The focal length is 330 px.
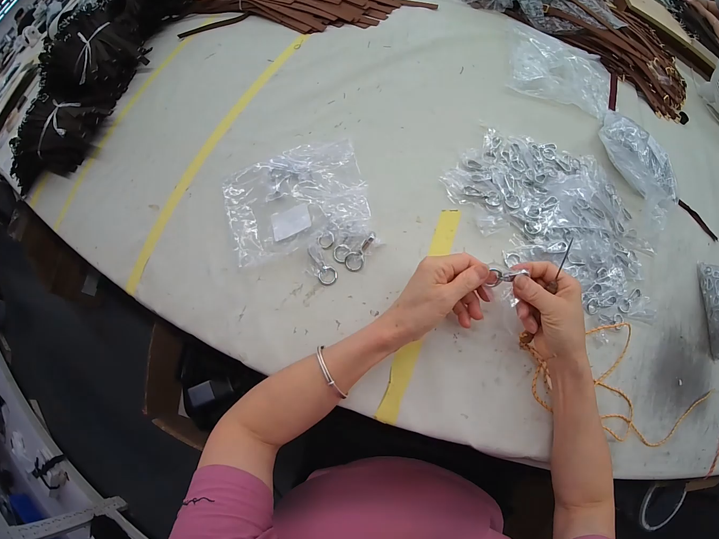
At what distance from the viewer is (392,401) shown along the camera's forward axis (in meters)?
0.330

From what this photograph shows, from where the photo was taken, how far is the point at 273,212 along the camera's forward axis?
40.6 cm

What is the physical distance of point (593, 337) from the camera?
0.324m

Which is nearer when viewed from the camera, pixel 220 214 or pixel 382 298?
pixel 382 298

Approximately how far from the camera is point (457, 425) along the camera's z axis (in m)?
0.314

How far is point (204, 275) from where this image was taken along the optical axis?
38.0 cm

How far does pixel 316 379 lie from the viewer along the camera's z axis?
0.296 meters

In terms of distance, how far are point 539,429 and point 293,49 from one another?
711 mm

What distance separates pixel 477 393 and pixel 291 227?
288mm

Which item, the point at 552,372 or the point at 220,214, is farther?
the point at 220,214

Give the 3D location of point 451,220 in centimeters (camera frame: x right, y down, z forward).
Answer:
(11.1, -5.9, 38.1)

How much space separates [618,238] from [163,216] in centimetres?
64.9

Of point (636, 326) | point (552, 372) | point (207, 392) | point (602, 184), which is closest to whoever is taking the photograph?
point (552, 372)

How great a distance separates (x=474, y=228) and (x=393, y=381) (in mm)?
204

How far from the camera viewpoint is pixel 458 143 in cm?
41.0

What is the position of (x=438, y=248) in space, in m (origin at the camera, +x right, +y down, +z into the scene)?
(0.093, -0.024, 0.375)

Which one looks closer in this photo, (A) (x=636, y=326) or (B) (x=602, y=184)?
(A) (x=636, y=326)

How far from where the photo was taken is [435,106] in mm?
431

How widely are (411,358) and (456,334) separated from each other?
0.056 metres

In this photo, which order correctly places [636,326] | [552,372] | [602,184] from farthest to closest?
[602,184]
[636,326]
[552,372]

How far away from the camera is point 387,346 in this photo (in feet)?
0.964

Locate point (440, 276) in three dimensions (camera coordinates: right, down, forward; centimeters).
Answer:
(7.3, 0.7, 28.8)

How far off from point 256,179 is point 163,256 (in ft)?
0.557
